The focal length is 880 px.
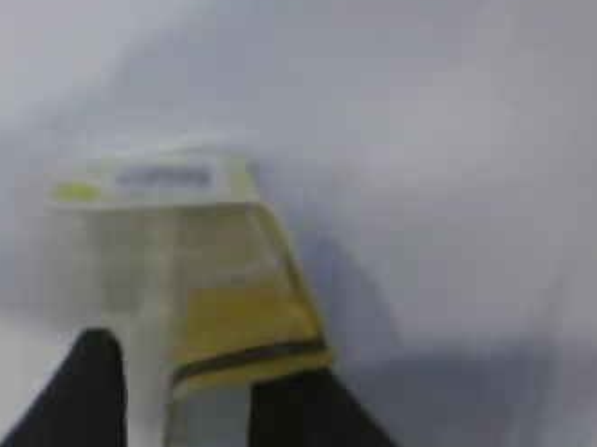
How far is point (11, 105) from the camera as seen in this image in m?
0.13

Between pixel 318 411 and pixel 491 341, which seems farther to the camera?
pixel 491 341

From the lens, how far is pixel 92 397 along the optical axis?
9.5cm

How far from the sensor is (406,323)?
144mm

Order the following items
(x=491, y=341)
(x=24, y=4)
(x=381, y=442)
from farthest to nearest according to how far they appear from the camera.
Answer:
(x=491, y=341), (x=24, y=4), (x=381, y=442)

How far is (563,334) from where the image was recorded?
0.489 feet

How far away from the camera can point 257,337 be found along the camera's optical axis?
4.34 inches

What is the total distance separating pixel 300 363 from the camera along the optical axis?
0.348 ft

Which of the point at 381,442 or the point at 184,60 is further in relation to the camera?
the point at 184,60

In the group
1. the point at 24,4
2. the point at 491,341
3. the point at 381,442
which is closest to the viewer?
the point at 381,442

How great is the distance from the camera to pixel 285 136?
13.6 centimetres

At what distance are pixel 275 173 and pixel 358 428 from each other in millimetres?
53

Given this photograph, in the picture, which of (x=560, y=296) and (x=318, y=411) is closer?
(x=318, y=411)

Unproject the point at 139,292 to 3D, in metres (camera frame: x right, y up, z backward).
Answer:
(-0.024, -0.010, -0.131)

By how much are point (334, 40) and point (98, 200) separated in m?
0.04

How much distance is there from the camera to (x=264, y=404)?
10.5 cm

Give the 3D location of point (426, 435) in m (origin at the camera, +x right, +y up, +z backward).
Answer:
(0.020, -0.034, -0.148)

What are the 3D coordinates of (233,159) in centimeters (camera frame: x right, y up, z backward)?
(-1.0, 1.0, -13.4)

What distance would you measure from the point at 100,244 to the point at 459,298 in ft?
0.19

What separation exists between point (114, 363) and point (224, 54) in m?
0.05

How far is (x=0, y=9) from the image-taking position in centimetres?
12.5

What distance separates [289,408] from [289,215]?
1.86 inches

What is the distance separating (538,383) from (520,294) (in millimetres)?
15
